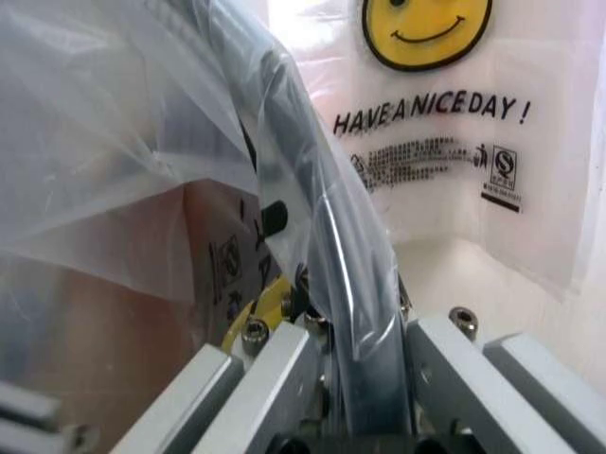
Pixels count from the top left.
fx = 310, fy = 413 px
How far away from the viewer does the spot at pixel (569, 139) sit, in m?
Approx. 0.220 m.
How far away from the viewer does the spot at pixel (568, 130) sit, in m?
Approx. 0.219 m.
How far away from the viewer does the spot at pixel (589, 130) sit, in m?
Approx. 0.209 m.
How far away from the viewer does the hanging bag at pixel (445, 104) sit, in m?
Approx. 0.301 m.
